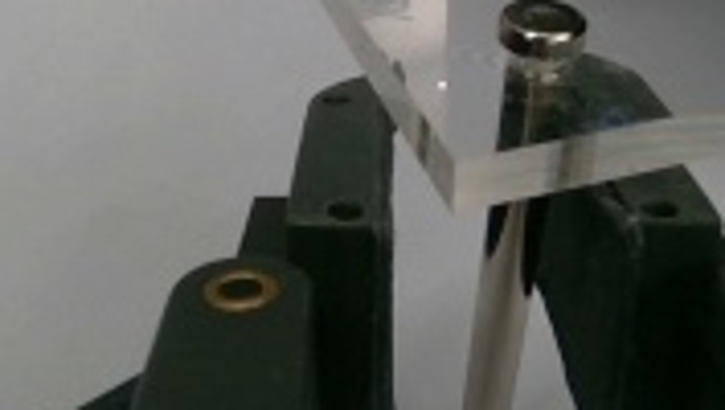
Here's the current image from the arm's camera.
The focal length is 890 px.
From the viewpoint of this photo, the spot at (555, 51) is 8.3 centimeters away.
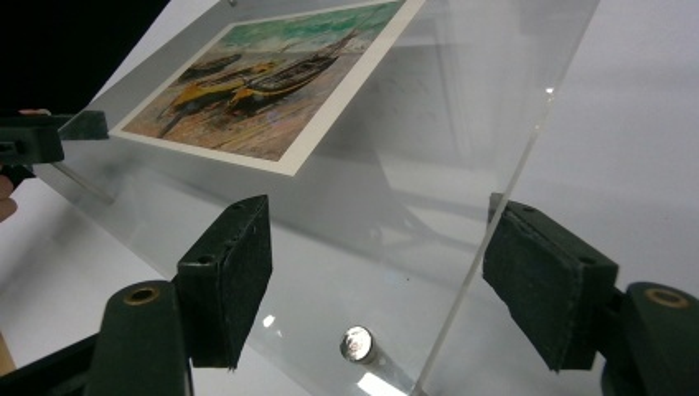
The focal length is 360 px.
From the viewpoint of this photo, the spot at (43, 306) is 27.7 centimeters away.
